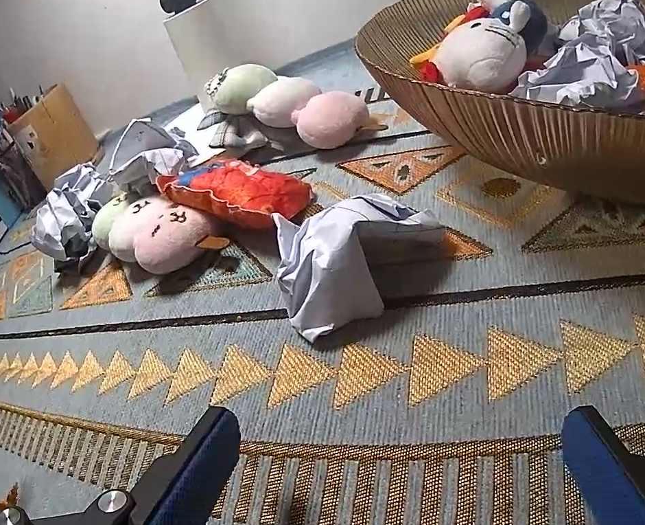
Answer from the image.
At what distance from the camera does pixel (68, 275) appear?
295 mm
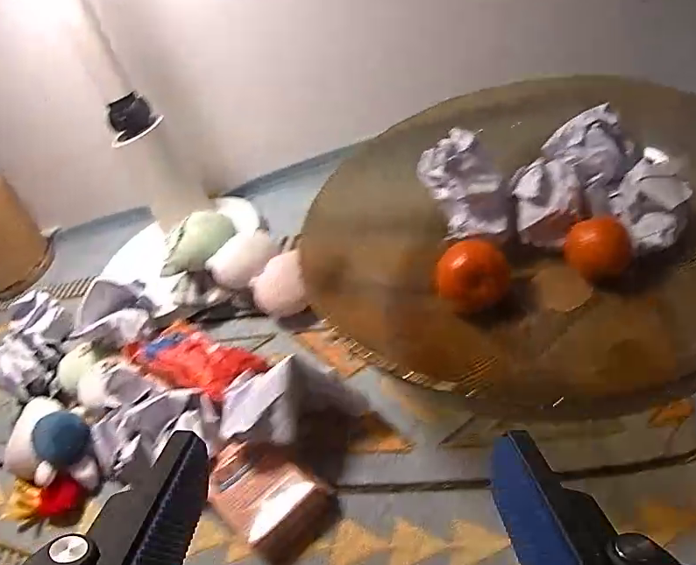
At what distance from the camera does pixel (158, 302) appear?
380 mm
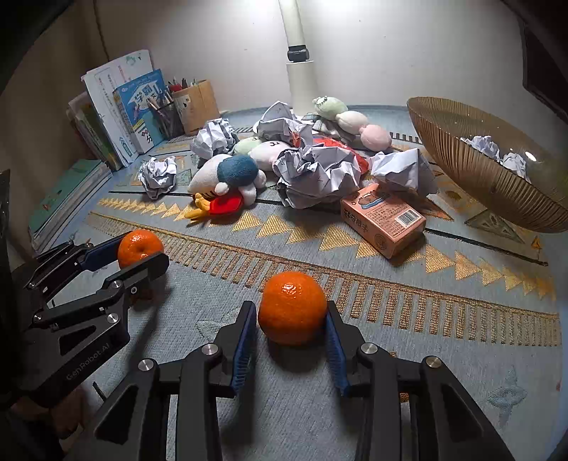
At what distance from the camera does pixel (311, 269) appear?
149 mm
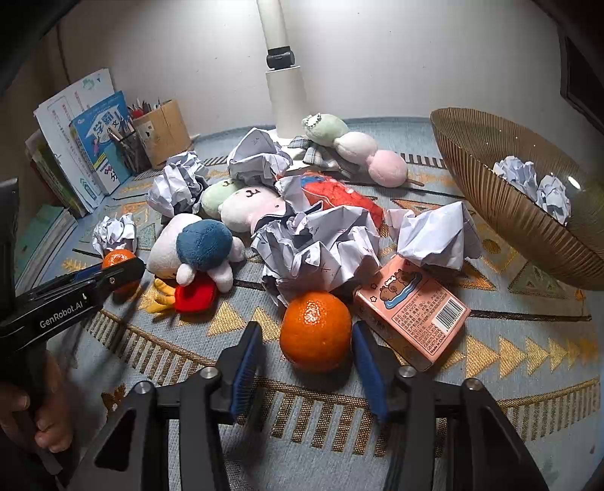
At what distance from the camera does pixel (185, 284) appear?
136 mm
